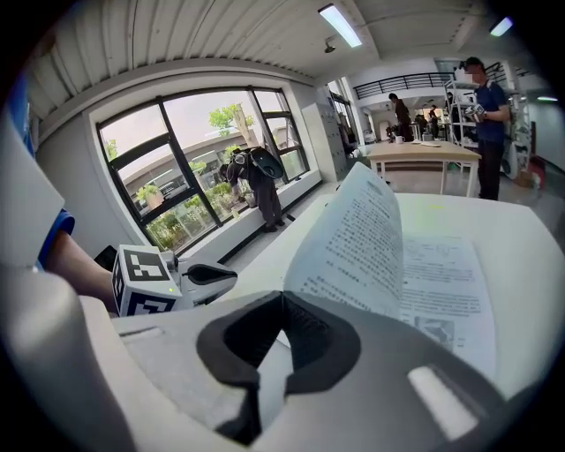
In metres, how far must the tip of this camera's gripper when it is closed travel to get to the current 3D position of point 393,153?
1.397

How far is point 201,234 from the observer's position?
1809 mm

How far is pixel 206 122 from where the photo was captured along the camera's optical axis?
1587mm

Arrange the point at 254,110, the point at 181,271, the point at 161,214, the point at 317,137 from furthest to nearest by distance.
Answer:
the point at 317,137 → the point at 254,110 → the point at 161,214 → the point at 181,271

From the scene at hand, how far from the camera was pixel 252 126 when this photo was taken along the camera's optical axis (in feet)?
7.069

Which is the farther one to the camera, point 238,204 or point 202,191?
point 238,204

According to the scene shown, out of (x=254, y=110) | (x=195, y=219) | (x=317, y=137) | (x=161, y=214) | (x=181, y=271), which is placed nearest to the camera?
(x=181, y=271)

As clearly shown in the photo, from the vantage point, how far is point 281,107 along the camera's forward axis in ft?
8.430

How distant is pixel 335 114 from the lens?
3081mm

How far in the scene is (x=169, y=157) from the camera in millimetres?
1333

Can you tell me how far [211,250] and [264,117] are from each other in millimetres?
2578

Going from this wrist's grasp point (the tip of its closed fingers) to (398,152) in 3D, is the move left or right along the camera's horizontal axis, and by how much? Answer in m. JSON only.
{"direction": "right", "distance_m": 1.008}

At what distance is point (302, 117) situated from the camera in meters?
2.577

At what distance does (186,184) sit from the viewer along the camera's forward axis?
157.4 centimetres

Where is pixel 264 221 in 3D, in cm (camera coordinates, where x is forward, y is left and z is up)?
(223.5, 32.6, 9.2)

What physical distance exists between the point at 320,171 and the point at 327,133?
37.11 inches

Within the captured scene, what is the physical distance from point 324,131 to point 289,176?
1304 mm

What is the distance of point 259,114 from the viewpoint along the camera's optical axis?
2.099 metres

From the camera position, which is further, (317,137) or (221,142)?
(317,137)

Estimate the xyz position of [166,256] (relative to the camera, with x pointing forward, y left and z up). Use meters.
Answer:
(0.158, 0.175, -0.045)

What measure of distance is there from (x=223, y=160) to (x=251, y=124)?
0.966 m

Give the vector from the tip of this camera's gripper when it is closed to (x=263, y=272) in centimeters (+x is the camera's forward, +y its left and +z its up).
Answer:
(19.9, 4.1, -5.6)

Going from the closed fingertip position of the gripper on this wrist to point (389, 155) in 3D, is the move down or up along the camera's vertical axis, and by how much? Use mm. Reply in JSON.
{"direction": "up", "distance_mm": 657}

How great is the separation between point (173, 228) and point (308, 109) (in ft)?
11.364

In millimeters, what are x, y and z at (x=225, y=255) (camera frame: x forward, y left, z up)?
(1837, 850, -425)

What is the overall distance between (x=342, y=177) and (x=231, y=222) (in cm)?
283.6
